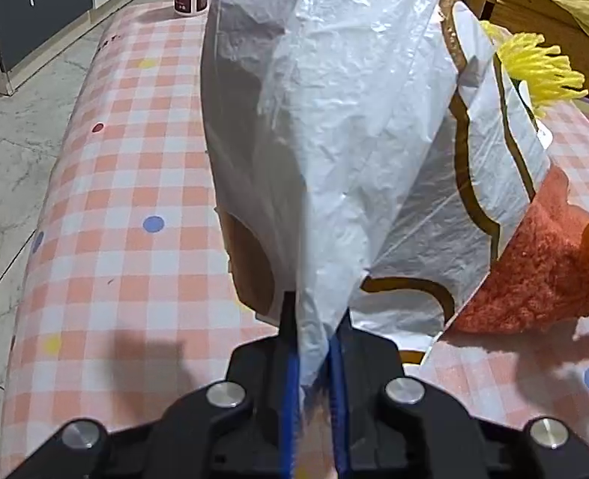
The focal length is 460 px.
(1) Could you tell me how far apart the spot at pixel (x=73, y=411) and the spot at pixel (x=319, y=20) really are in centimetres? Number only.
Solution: 17.9
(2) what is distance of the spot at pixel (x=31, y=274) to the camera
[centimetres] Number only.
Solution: 22.6
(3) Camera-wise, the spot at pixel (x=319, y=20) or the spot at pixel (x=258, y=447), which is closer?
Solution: spot at pixel (x=258, y=447)
